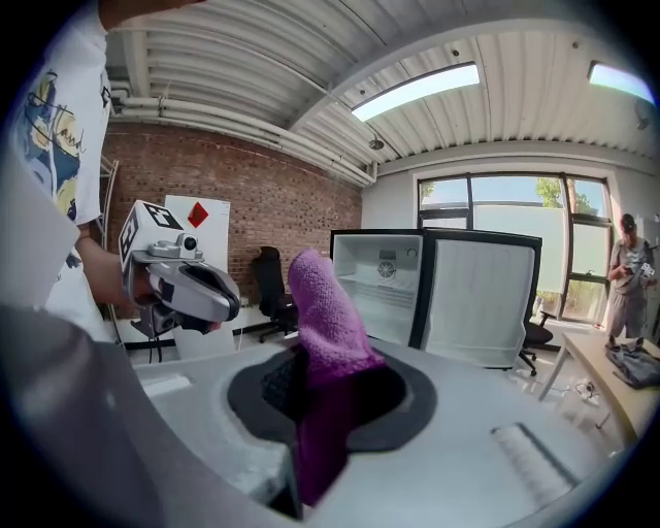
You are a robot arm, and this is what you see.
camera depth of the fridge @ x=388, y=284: 58 cm
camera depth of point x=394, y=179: 255 cm
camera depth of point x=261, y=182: 171 cm
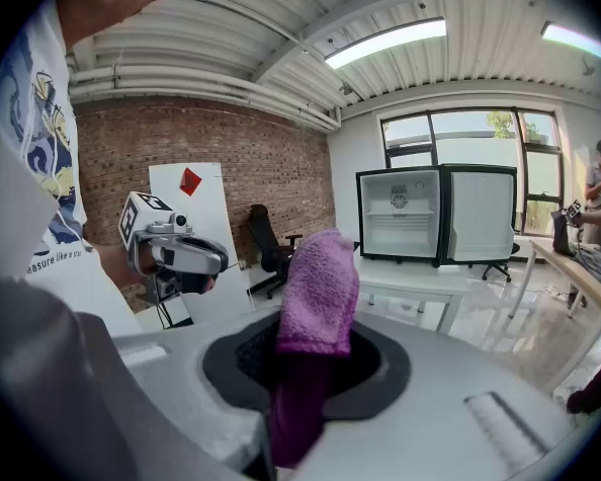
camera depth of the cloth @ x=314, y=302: 8 cm
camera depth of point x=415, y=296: 52 cm
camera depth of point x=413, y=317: 110 cm
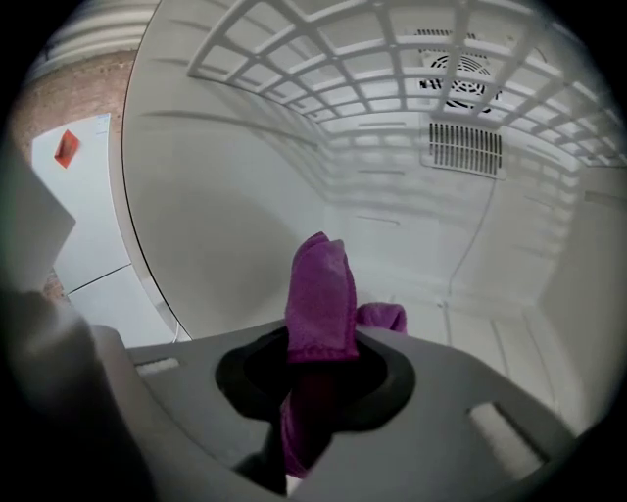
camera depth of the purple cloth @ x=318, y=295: 8 cm
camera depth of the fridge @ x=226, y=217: 9 cm
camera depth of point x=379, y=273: 20 cm
